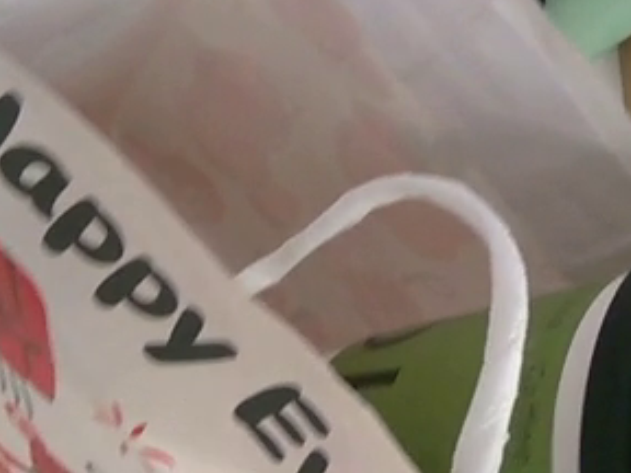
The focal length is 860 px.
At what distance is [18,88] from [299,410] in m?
0.070

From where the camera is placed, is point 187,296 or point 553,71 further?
point 553,71

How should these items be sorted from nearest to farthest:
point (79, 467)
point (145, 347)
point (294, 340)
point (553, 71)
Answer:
point (294, 340) < point (145, 347) < point (553, 71) < point (79, 467)

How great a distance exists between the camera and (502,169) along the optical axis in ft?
0.765

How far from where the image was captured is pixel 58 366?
19.6cm

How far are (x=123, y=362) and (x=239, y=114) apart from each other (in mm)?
143

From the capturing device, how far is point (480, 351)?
173 millimetres

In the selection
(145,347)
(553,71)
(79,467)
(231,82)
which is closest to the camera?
(145,347)

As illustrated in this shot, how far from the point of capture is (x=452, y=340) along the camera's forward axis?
0.185 m

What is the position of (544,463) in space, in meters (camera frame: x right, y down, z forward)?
(0.038, 0.038, 0.140)

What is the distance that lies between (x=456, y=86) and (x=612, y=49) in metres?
0.427

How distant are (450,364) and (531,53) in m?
0.083

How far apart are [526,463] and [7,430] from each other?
17.6cm

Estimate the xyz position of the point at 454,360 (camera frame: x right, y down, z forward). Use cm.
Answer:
(2.9, 2.6, 17.7)

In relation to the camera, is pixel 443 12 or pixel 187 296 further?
pixel 443 12

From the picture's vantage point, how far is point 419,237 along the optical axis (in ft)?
0.922

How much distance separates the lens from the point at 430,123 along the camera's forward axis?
0.241 metres

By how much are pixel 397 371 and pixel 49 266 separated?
0.244 ft

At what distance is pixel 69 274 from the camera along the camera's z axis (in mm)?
167

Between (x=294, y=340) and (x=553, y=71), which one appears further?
(x=553, y=71)

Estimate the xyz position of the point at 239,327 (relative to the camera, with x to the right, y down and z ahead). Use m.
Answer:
(-0.012, 0.016, 0.151)

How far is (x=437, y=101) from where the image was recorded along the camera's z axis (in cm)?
23.5

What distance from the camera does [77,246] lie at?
160 millimetres
